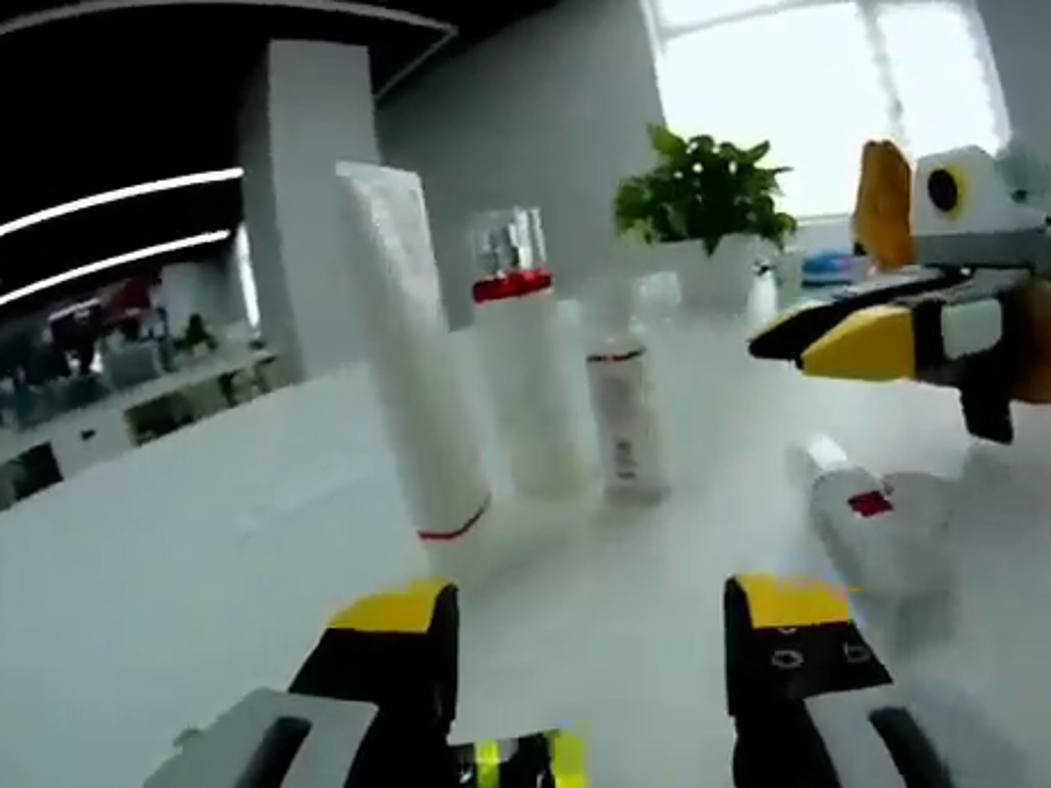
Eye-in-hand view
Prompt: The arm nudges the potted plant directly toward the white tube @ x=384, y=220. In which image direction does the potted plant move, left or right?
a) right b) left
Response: b

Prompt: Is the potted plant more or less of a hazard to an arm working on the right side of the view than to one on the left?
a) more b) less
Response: a

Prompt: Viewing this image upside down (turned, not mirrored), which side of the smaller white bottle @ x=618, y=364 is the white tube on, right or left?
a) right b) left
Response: a

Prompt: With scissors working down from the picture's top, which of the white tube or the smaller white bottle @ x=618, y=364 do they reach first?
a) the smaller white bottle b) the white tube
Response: b

